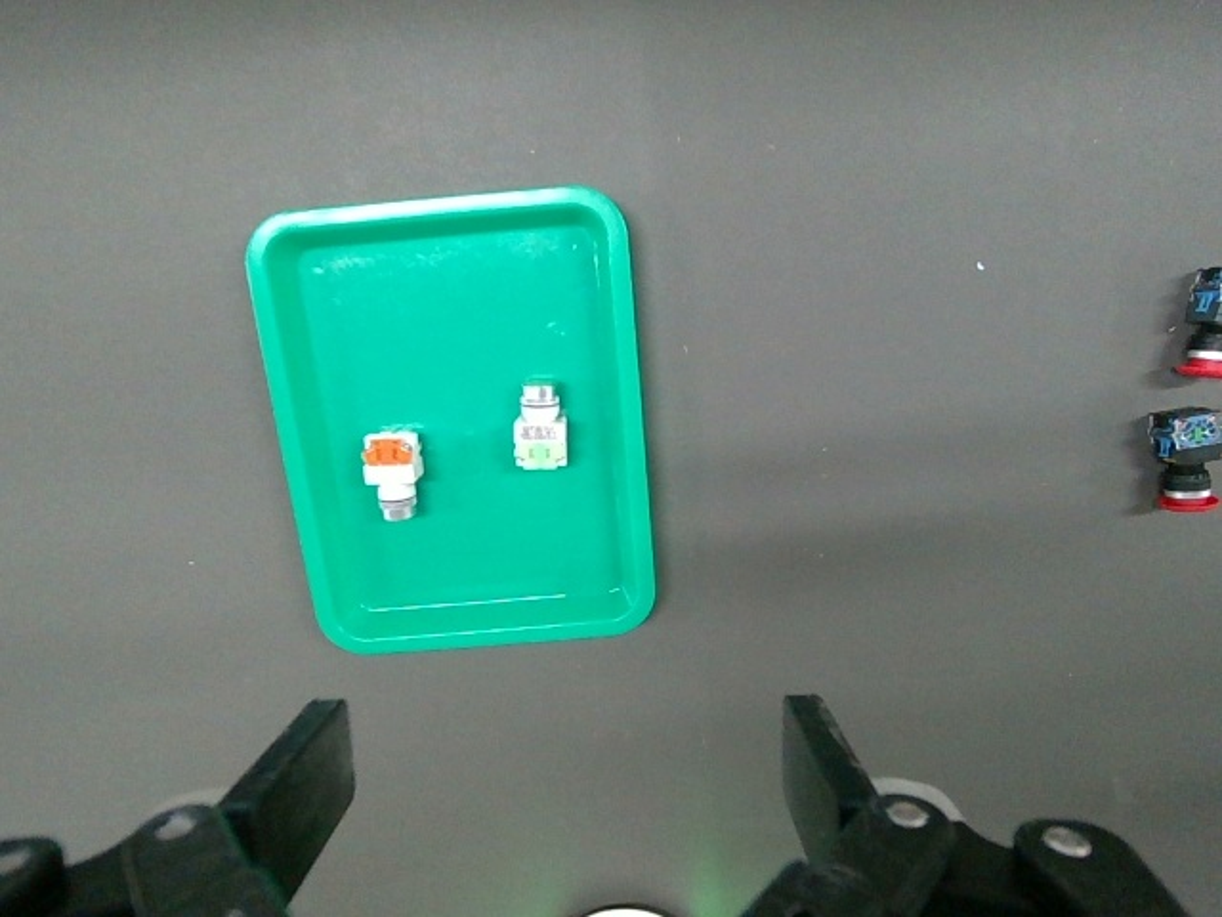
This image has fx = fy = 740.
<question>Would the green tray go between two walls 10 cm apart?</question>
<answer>No</answer>
